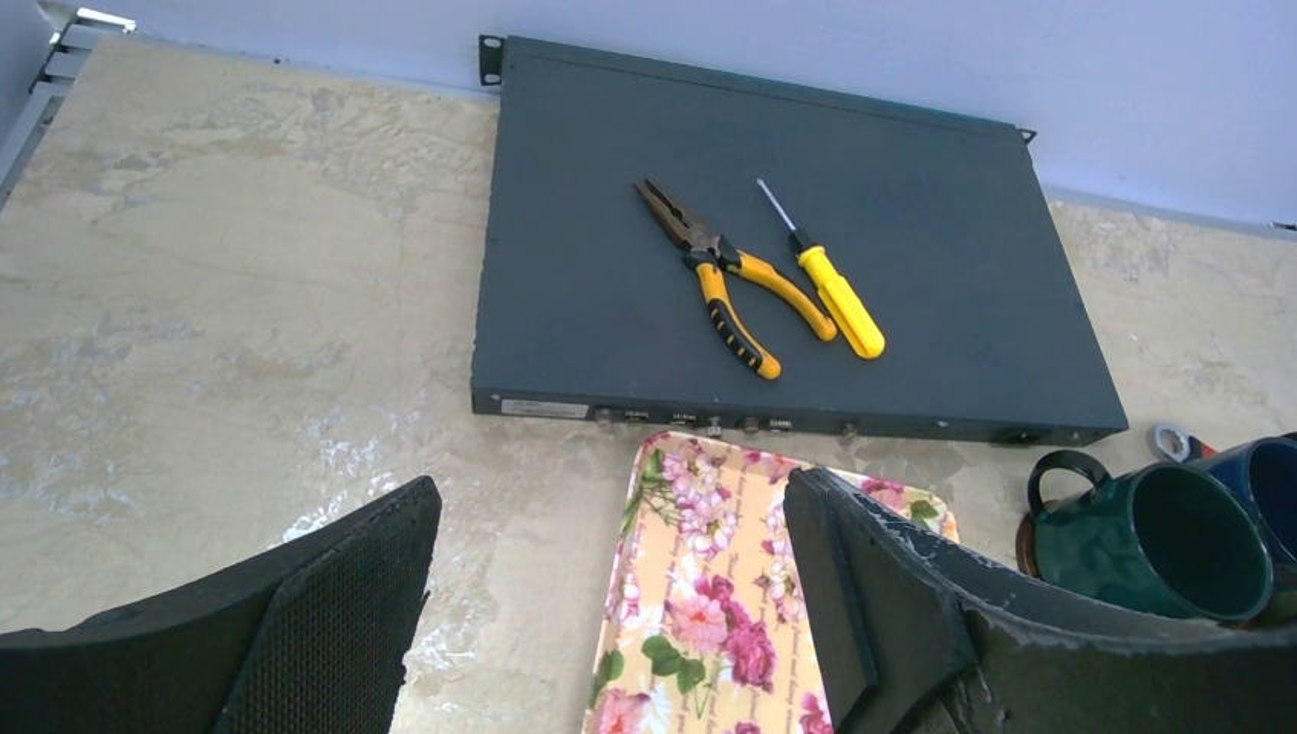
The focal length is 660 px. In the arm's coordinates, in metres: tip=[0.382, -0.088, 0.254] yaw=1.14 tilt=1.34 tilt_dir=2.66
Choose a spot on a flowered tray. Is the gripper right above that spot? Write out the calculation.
Flowered tray: pixel (704, 661)
Spot straight below the gripper: (545, 630)
Offset right in the picture ≈ 0.088 m
Offset up in the picture ≈ -0.014 m
Picture right, in the arm's axes = (cos(yaw), sin(yaw)) = (cos(1.14), sin(1.14)) = (0.418, 0.909)
Picture up, in the arm's axes = (-sin(yaw), cos(yaw)) = (-0.909, 0.418)
Move = offset right · picture right + offset up · picture up = 0.088 · (0.418, 0.909) + (-0.014) · (-0.909, 0.418) = (0.050, 0.074) m
Target = tip + move = (0.382, -0.088) + (0.050, 0.074) = (0.432, -0.014) m
Length of the move = √(0.050² + 0.074²) = 0.089 m
Lined up (within 0.02 m)? 0.089 ≥ 0.02, so no
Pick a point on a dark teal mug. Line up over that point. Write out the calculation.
Dark teal mug: pixel (1137, 551)
Spot straight below the gripper: (545, 630)
Offset right in the picture ≈ 0.307 m
Offset up in the picture ≈ 0.036 m
Picture right, in the arm's axes = (cos(yaw), sin(yaw)) = (cos(1.14), sin(1.14)) = (0.418, 0.909)
Picture up, in the arm's axes = (-sin(yaw), cos(yaw)) = (-0.909, 0.418)
Move = offset right · picture right + offset up · picture up = 0.307 · (0.418, 0.909) + 0.036 · (-0.909, 0.418) = (0.096, 0.294) m
Target = tip + move = (0.382, -0.088) + (0.096, 0.294) = (0.478, 0.206) m
Length of the move = √(0.096² + 0.294²) = 0.309 m
Lined up already (within 0.02 m)? 0.309 ≥ 0.02, so no
